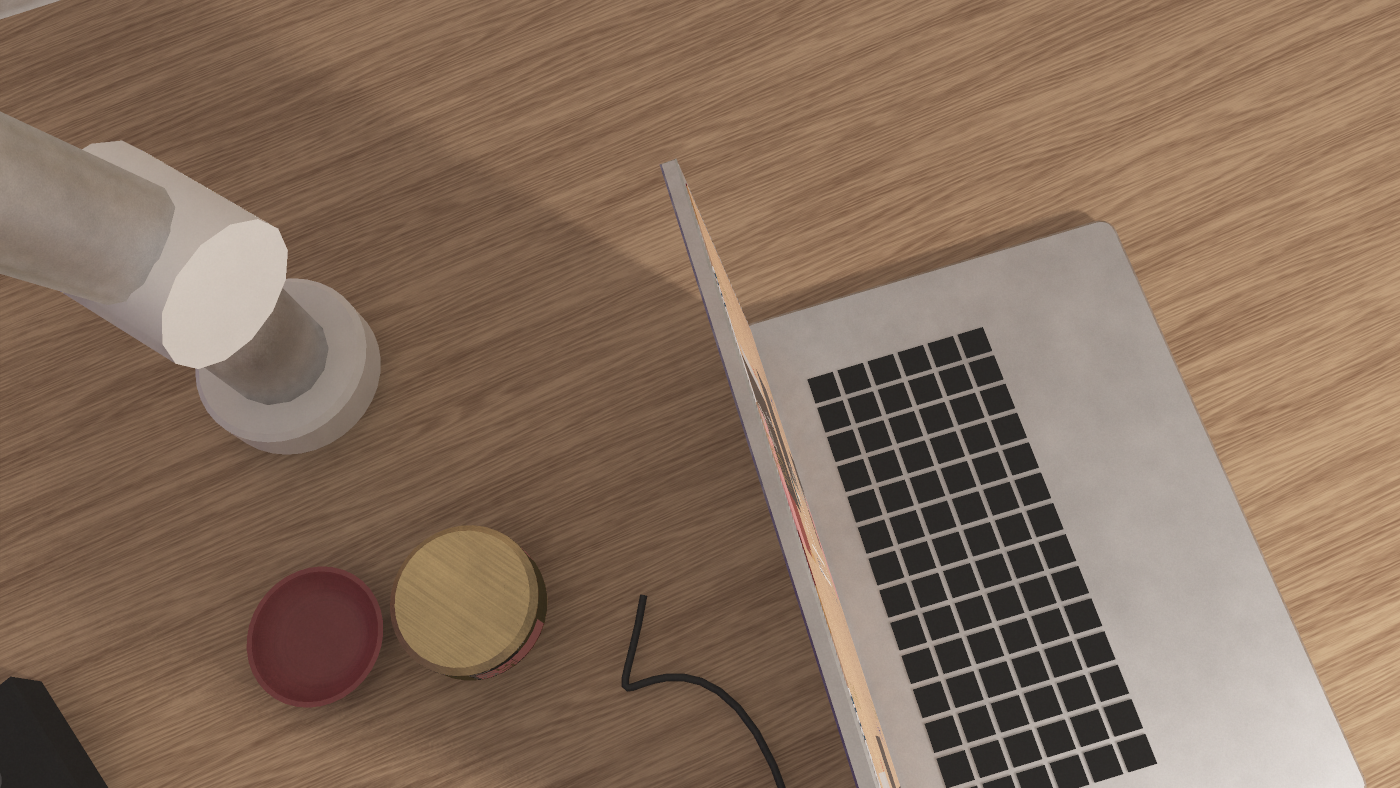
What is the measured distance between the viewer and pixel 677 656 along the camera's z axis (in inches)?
27.13

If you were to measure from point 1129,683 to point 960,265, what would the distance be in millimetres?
263

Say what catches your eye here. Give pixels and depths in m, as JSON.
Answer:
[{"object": "bowl", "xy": [314, 637], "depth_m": 0.704}]

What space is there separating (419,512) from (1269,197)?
1.847ft

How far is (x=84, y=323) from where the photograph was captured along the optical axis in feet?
2.579

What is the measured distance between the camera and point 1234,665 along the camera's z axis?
0.654 metres

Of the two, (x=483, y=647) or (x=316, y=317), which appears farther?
(x=316, y=317)

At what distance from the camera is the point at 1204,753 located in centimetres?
64.1

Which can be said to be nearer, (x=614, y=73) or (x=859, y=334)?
(x=859, y=334)

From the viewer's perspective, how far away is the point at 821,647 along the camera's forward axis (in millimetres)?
462

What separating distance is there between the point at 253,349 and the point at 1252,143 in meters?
0.621

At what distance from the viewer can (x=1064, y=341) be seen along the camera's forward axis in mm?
720

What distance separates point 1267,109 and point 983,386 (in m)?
0.272

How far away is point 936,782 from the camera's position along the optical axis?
2.119 ft

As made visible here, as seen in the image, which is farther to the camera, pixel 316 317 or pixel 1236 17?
pixel 1236 17

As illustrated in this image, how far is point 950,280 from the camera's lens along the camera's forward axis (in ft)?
2.422

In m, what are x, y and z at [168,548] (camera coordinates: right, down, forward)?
(-0.324, 0.094, 0.732)

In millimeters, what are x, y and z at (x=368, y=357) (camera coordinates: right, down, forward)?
(-203, -22, 734)
